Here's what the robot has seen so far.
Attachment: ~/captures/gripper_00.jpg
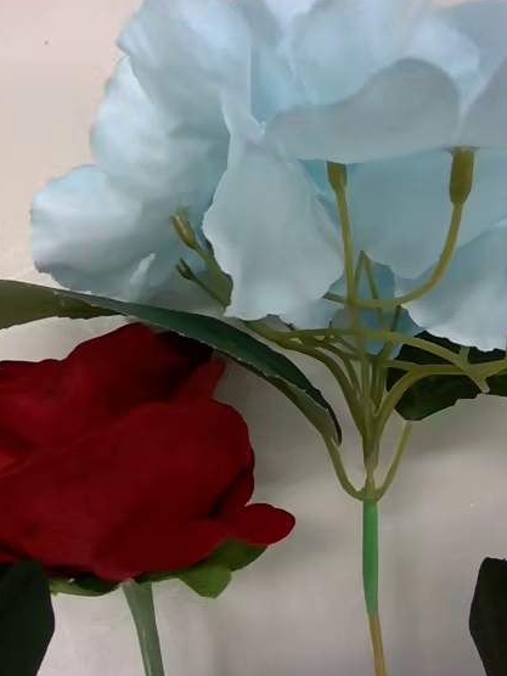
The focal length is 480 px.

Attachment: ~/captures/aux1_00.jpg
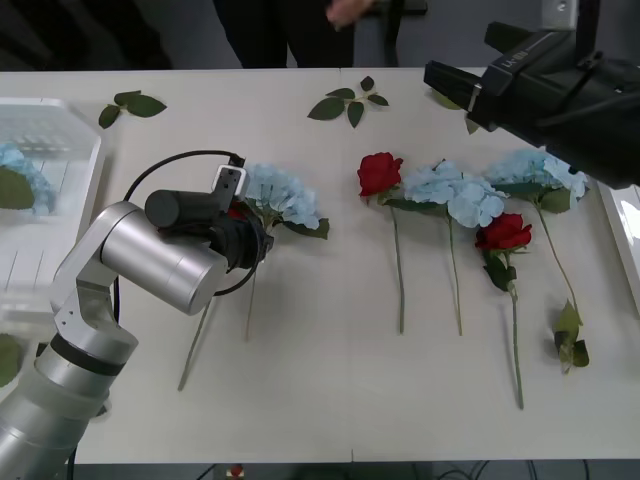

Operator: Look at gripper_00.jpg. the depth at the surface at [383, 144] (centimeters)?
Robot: 7.2
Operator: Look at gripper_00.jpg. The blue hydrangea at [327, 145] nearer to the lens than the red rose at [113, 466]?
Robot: yes
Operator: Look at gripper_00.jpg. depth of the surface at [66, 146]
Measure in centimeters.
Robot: 17.9
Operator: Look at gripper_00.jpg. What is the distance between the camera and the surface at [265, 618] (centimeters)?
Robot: 16.2
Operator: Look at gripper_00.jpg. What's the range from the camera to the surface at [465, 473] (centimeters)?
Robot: 16.7
